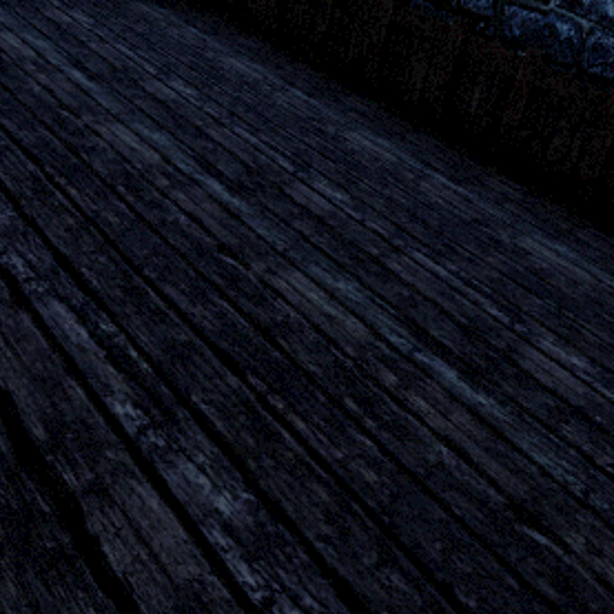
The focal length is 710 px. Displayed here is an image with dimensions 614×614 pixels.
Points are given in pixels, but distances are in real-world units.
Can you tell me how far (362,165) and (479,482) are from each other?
336cm

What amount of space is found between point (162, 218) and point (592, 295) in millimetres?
2547

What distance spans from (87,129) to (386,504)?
336 centimetres

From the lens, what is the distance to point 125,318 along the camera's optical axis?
9.93 ft

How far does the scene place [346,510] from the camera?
2.31 meters

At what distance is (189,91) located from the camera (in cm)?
601

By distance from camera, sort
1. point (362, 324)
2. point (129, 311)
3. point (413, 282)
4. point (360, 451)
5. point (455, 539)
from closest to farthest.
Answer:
1. point (455, 539)
2. point (360, 451)
3. point (129, 311)
4. point (362, 324)
5. point (413, 282)

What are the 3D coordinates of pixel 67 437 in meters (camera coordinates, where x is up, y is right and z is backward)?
(-0.40, -0.70, -2.40)

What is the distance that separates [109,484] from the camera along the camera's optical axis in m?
2.26

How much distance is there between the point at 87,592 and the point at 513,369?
203 centimetres

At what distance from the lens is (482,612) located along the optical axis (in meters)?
2.04

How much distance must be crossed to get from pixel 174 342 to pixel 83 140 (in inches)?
84.1

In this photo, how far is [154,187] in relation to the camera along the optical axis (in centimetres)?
420

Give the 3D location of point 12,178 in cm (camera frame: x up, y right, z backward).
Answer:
(65, -142, -392)

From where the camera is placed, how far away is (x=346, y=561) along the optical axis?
7.00ft

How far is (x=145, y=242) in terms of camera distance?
361 cm

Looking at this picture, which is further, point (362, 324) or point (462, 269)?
point (462, 269)

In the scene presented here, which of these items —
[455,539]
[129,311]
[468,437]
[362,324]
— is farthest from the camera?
[362,324]

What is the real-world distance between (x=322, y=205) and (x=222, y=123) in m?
1.44

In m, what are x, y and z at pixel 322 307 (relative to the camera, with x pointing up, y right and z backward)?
(0.00, 0.10, -3.41)

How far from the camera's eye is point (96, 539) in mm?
2092

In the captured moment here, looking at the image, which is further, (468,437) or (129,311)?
(129,311)

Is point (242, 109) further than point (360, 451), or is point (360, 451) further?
point (242, 109)
